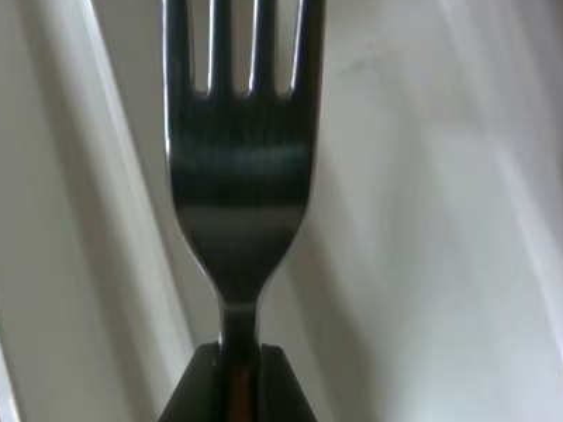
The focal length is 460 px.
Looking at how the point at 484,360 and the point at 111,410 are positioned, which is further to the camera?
the point at 111,410

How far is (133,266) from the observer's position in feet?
0.67

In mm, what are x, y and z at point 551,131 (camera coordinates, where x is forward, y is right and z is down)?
(124, 69, -21)

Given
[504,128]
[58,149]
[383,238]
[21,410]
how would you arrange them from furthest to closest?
1. [58,149]
2. [21,410]
3. [383,238]
4. [504,128]

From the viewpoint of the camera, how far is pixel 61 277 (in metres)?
0.19

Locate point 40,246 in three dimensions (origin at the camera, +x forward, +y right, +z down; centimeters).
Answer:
(18.4, -10.2, 1.5)

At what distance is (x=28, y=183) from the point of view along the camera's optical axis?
185 millimetres

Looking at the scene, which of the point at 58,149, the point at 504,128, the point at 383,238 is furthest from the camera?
the point at 58,149

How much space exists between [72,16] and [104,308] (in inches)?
5.31

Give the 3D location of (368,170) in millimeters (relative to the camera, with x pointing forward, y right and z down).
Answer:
(149, 27, -13)

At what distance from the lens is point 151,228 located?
0.20 meters

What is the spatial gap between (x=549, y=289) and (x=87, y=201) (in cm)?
17.4

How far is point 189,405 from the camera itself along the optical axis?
0.218 feet

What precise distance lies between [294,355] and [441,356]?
0.151ft

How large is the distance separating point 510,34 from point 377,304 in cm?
8.7

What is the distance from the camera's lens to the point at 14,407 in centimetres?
17.2

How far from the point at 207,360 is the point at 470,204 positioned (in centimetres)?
9.1

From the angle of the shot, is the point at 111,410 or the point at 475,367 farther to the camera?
the point at 111,410

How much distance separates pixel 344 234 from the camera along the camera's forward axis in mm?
155

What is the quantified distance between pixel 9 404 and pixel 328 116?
0.17m

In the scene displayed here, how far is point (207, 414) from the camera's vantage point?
0.220ft

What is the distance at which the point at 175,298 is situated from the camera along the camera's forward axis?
194mm

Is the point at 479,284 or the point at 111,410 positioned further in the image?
the point at 111,410
